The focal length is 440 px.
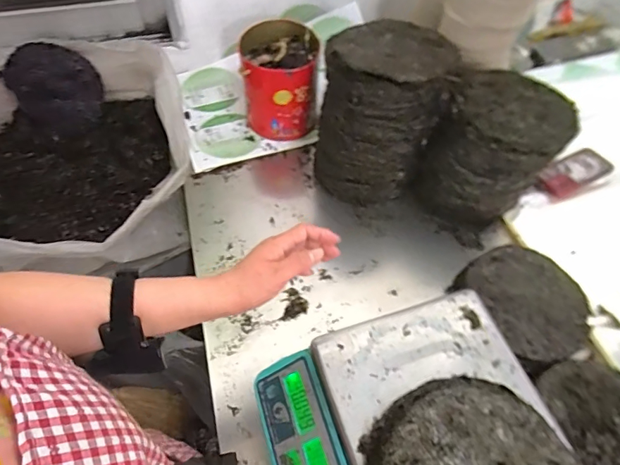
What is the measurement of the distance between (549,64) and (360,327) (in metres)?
0.840

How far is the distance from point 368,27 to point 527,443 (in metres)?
0.618

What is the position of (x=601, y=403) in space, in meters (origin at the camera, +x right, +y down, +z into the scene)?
(0.395, 0.232, 0.599)

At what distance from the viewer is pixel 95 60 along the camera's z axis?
3.233 ft

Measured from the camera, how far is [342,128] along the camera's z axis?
73.0cm

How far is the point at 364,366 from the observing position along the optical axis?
52.2 centimetres

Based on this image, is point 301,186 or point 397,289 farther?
point 301,186

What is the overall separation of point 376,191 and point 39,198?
2.374 feet

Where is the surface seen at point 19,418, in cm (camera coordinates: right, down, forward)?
(-12.6, 8.1, 19.1)

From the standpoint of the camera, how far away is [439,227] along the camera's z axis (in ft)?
2.756

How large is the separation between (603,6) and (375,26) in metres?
0.754

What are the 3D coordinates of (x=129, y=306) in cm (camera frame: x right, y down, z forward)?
(-16.5, 6.8, 40.4)

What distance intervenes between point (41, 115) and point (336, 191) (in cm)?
71.0

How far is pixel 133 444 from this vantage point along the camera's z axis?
236mm

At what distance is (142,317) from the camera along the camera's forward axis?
0.404 metres

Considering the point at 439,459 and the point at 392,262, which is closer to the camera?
the point at 439,459

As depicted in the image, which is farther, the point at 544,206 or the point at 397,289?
the point at 544,206

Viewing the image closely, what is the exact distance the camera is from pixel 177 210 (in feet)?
2.831

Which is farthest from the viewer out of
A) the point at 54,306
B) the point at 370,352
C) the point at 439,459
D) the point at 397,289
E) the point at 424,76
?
the point at 397,289

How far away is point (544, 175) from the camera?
0.876m

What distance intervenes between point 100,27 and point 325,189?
2.049ft

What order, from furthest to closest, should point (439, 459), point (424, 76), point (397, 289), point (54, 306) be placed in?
point (397, 289) → point (424, 76) → point (439, 459) → point (54, 306)

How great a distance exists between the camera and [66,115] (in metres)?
1.021
